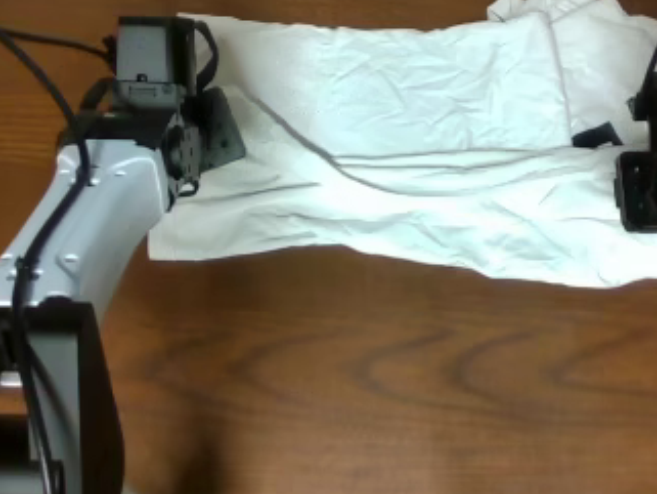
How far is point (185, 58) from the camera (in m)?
0.713
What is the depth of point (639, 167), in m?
0.797
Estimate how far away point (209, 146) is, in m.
0.818
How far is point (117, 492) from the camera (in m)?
0.508
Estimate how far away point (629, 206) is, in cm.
78.8
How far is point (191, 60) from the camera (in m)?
0.722
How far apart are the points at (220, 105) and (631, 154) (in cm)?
35.7
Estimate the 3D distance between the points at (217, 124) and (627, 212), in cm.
36.0
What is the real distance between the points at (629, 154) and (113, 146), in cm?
42.5
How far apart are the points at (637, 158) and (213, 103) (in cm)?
36.8
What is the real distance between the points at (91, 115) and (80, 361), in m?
0.248
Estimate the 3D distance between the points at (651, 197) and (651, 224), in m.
0.023
